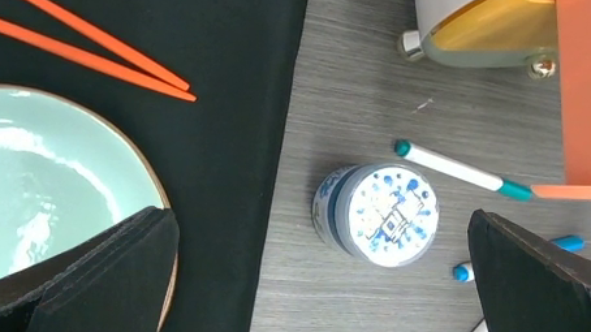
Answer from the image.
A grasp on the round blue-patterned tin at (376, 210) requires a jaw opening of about 5.9 cm.
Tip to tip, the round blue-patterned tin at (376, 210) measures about 8.5 cm.
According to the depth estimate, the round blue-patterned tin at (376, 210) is 30.8 cm from the camera.
